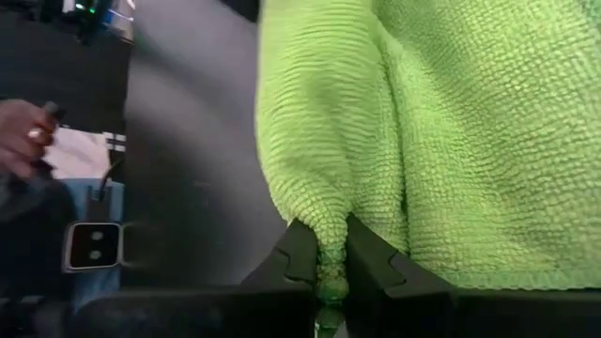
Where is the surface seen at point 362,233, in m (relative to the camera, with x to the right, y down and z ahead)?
(0.017, 0.018, 0.084)

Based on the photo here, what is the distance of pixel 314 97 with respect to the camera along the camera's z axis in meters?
0.109

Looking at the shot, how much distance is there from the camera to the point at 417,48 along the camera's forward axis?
0.123 m

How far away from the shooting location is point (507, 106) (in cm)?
9.8

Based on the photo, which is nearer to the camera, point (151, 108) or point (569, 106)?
point (569, 106)

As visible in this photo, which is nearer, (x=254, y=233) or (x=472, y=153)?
(x=472, y=153)

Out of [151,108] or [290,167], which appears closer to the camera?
[290,167]

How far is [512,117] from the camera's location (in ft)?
0.319

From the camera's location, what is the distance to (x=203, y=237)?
221 millimetres

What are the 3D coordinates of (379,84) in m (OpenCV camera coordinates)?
(0.032, -0.034, 0.122)

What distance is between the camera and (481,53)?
104 mm

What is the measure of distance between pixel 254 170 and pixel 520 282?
5.53 inches

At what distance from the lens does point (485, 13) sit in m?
0.104

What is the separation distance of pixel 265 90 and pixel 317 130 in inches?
1.12

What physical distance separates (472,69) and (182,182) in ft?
0.724

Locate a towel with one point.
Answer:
(323, 249)

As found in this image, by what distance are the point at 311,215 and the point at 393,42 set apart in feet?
0.281

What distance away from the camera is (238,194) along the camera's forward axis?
19.8 centimetres
